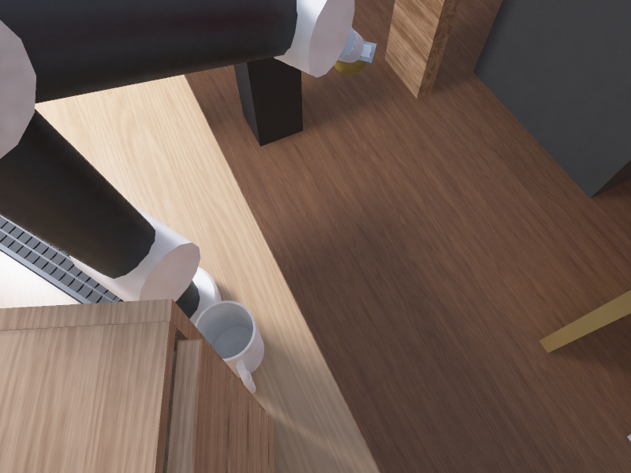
Along the camera's viewing axis, the mug at x=233, y=337 is 25.8 in out.
Along the camera's viewing axis, point x=406, y=378 is 56.7 in out.
Along the camera's viewing axis, point x=312, y=206 is 68.8 in out.
Along the camera's viewing axis, point x=214, y=329 is 24.6 in out.
Along the camera's viewing axis, point x=31, y=258 is 27.6 in out.
Along the camera's viewing axis, point x=339, y=452 is 23.2 in out.
By my estimate, point x=240, y=350 is 25.5 in from the camera.
Point x=334, y=206 is at a depth of 68.8 in.
